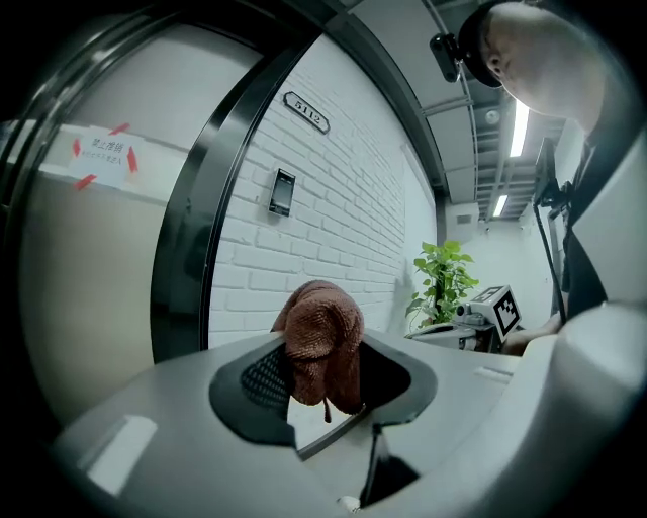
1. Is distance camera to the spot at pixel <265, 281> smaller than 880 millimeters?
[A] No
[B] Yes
[B]
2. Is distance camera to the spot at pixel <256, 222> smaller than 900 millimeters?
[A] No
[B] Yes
[B]
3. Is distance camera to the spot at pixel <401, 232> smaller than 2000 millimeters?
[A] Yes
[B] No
[A]
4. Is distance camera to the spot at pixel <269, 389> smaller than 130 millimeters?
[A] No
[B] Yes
[B]
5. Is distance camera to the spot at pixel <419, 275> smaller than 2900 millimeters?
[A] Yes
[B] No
[A]
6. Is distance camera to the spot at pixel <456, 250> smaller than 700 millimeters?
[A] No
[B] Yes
[A]
